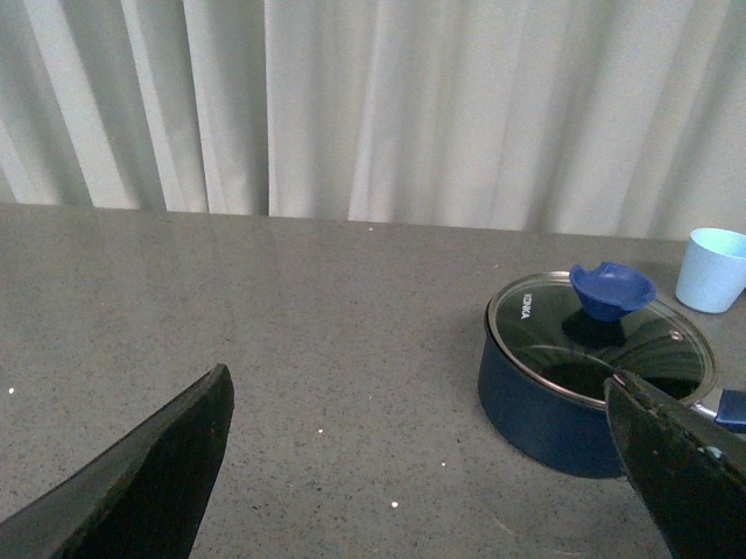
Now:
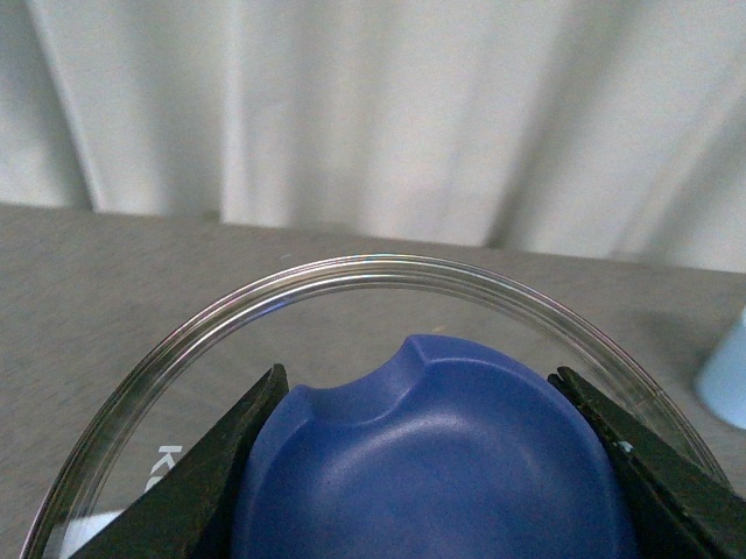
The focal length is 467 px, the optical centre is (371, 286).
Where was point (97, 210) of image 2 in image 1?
[271, 215]
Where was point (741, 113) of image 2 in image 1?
[684, 127]
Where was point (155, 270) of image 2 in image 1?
[312, 245]
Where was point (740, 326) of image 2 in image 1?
[690, 245]
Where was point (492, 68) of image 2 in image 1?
[516, 110]
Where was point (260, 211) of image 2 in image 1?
[372, 212]
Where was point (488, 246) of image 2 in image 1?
[527, 231]
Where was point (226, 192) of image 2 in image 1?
[353, 200]
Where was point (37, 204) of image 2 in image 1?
[233, 216]
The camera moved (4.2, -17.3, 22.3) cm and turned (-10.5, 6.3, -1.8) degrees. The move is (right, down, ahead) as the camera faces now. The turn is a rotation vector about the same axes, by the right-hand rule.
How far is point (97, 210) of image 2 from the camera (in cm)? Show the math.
In image 1: (271, 215)
Lens distortion: small
With the camera's turn undone = (271, 215) rotated by (10.5, -6.3, 1.8) degrees = (213, 116)
Disparity in x = 213 - 97 = 116 px
Pixels from centre = 213 - 371 = -158 px
Depth = (focal length · move right - pixels from centre · move ahead) / disparity = (467 · 4.2 - (-158) · 22.3) / 116 = (1961.4 - (-3523.4)) / 116 = 5484.8 / 116 = 47.3 cm
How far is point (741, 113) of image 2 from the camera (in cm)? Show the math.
In image 1: (684, 127)
Lens distortion: small
With the camera's turn undone = (684, 127) rotated by (10.5, -6.3, 1.8) degrees = (641, 48)
Disparity in x = 641 - 741 = -100 px
Pixels from centre = 641 - 371 = 270 px
Depth = (focal length · move right - pixels from centre · move ahead) / disparity = (467 · 4.2 - 270 · 22.3) / (-100) = (1961.4 - 6021) / (-100) = -4059.6 / (-100) = 40.6 cm
